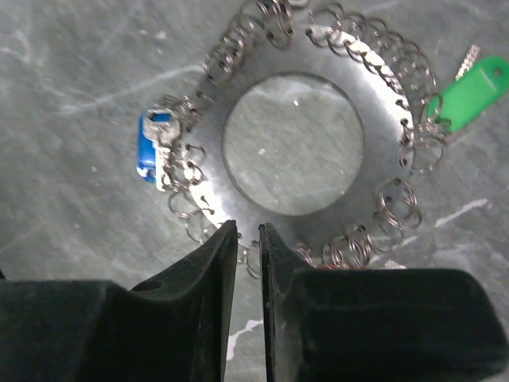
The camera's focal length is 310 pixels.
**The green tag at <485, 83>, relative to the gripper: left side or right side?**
right

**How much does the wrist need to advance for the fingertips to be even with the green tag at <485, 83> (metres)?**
0.067

